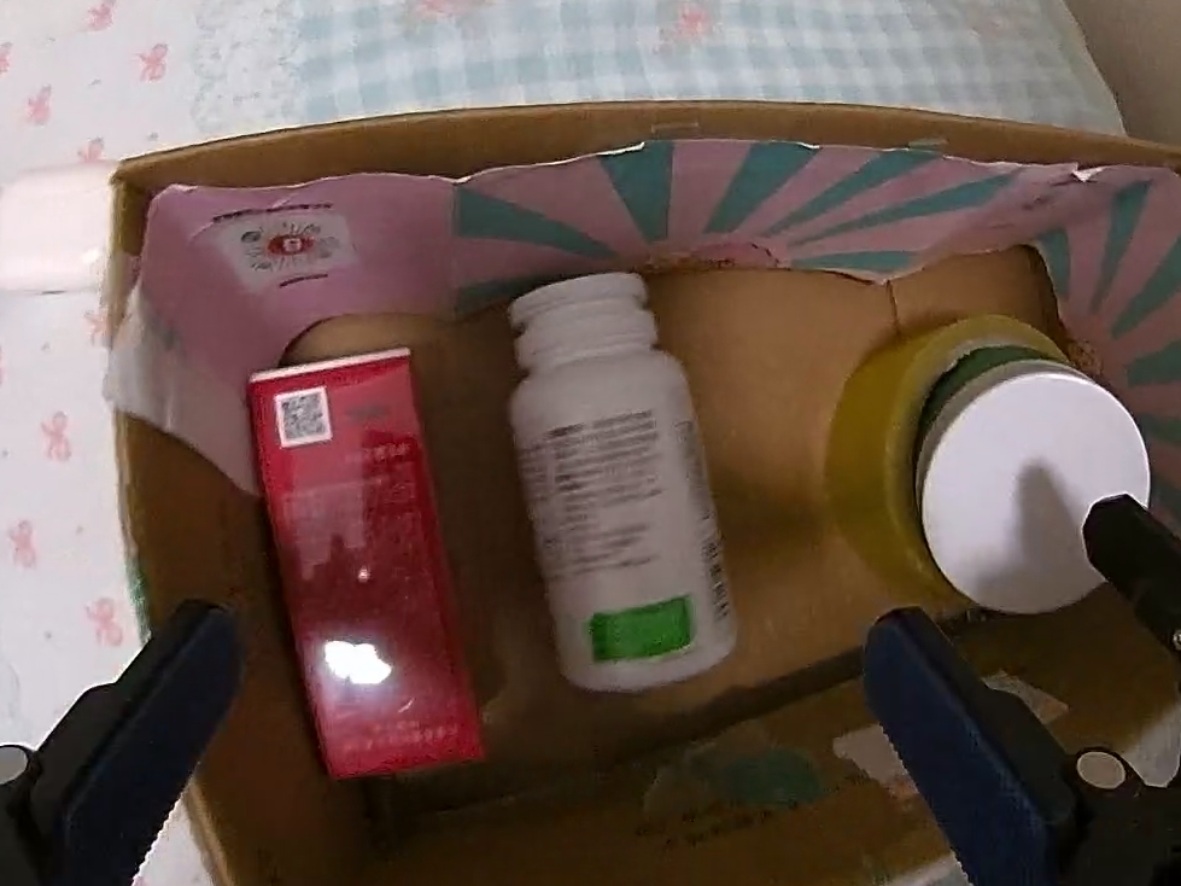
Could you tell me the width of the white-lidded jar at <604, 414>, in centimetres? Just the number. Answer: 4.4
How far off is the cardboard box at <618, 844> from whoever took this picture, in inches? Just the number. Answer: 6.2
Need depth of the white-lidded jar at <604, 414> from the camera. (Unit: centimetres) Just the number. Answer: 17.5
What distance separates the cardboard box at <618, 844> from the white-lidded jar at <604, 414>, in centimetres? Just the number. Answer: 10.6
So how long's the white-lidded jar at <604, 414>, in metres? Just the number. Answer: 0.101
